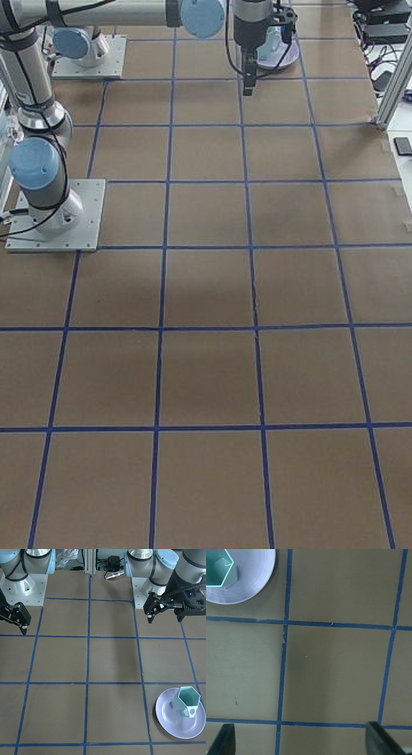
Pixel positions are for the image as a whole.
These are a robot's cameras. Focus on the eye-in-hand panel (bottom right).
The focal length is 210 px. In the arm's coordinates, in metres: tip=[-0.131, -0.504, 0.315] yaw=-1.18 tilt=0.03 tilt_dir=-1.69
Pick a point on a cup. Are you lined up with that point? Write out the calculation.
Cup: pixel (206, 562)
Going straight down, the gripper lands at: (284, 657)
Gap right in the picture ≈ -0.151 m
Gap up in the picture ≈ 0.197 m
Picture right, in the arm's axes = (cos(yaw), sin(yaw)) = (cos(-1.18), sin(-1.18)) = (0.381, -0.925)
Picture up, in the arm's axes = (-sin(yaw), cos(yaw)) = (0.925, 0.381)
Move = gap right * picture right + gap up * picture up = -0.151 * (0.381, -0.925) + 0.197 * (0.925, 0.381) = (0.125, 0.215) m
New position = tip + move = (-0.131, -0.504) + (0.125, 0.215) = (-0.006, -0.289) m
Length of the move = sqrt(0.125^2 + 0.215^2) = 0.249 m
Lined up (within 0.02 m)? 0.249 >= 0.02, so no
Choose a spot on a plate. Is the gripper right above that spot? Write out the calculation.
Plate: pixel (254, 578)
Going straight down, the gripper lands at: (284, 657)
Gap right in the picture ≈ -0.062 m
Gap up in the picture ≈ 0.172 m
Picture right, in the arm's axes = (cos(yaw), sin(yaw)) = (cos(-1.18), sin(-1.18)) = (0.381, -0.925)
Picture up, in the arm's axes = (-sin(yaw), cos(yaw)) = (0.925, 0.381)
Move = gap right * picture right + gap up * picture up = -0.062 * (0.381, -0.925) + 0.172 * (0.925, 0.381) = (0.135, 0.123) m
New position = tip + move = (-0.131, -0.504) + (0.135, 0.123) = (0.004, -0.381) m
Length of the move = sqrt(0.135^2 + 0.123^2) = 0.183 m
Lined up (within 0.02 m)? 0.183 >= 0.02, so no
